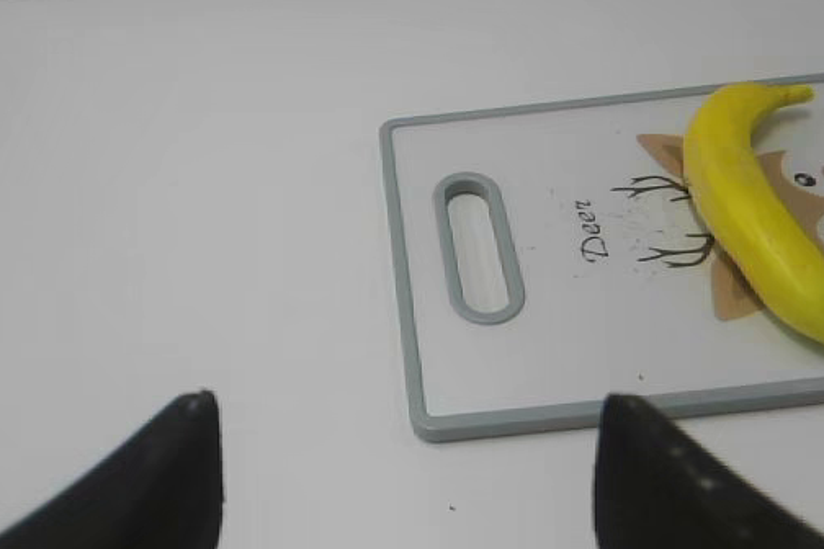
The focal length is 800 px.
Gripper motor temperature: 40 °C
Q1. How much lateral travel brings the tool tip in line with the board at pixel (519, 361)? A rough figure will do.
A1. Right by 6 cm

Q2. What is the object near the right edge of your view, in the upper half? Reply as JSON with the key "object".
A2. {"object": "banana"}

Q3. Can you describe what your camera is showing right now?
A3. A yellow banana lies on a white cutting board with a grey rim and a deer drawing, on a white surface, with two dark gripper fingers at the bottom of the view.

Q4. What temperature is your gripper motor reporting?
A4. 40 °C

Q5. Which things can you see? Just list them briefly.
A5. banana, cutting board, white surface, gripper fingers

